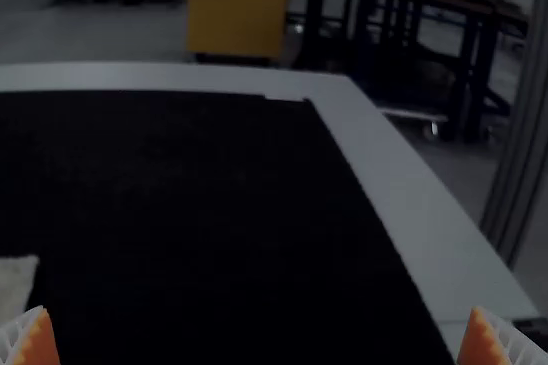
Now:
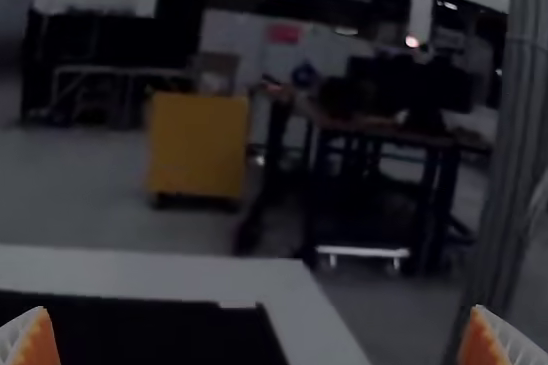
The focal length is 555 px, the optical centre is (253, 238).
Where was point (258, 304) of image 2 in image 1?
[305, 99]
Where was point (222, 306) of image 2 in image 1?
[268, 98]
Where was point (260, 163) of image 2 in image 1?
[299, 31]
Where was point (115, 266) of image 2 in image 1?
[156, 71]
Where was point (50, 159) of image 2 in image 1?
[86, 29]
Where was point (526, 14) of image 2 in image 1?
out of view
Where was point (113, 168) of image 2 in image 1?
[151, 34]
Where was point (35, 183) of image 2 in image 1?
[71, 50]
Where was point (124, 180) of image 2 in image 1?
[162, 44]
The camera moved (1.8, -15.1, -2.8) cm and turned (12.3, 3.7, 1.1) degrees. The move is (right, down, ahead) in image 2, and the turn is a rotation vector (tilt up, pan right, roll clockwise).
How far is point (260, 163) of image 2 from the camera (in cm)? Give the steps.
In image 1: (299, 31)
Lens distortion: too large to triangulate
Depth ≈ 477.3 cm
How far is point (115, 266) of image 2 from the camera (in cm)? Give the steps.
In image 1: (156, 71)
Lens distortion: too large to triangulate
Depth ≈ 105.9 cm
